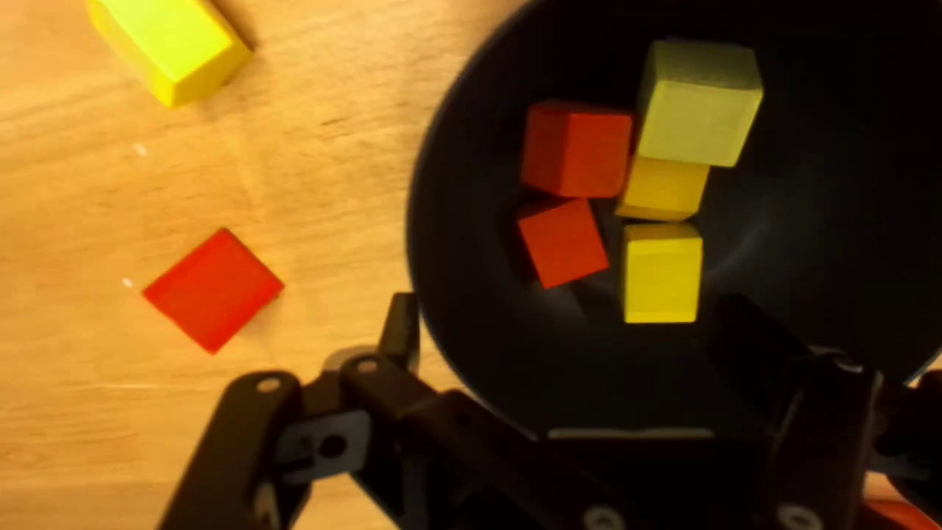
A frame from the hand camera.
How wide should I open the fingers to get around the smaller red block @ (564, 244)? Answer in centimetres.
Best guess: 2.7 centimeters.

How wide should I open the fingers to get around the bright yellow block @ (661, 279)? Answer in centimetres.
Best guess: 2.7 centimeters.

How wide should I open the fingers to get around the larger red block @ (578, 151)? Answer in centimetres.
Best guess: 3.7 centimeters.

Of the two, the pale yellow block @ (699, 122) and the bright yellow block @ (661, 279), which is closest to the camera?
Looks like the pale yellow block.

